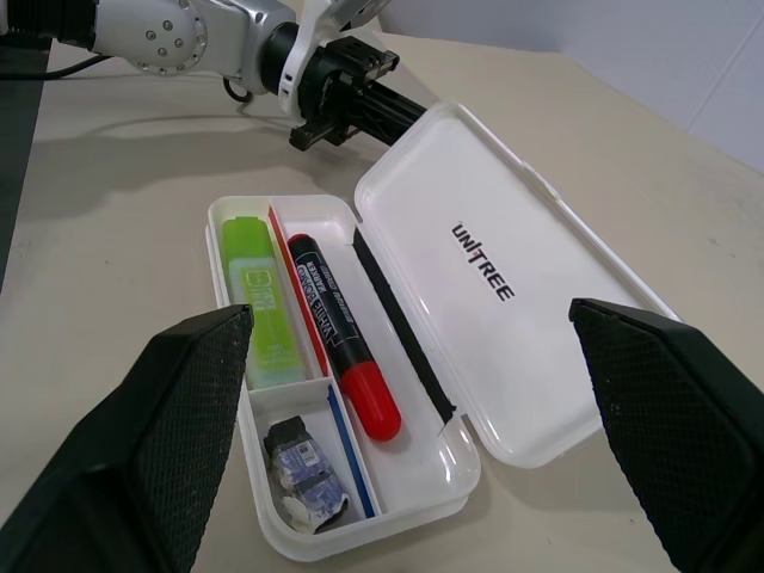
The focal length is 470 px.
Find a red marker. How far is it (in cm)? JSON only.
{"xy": [362, 382], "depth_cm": 20.2}
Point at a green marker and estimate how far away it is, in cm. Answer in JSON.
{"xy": [275, 363], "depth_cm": 21.2}
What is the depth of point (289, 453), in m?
0.18
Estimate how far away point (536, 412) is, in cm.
18.9
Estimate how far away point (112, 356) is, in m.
0.20
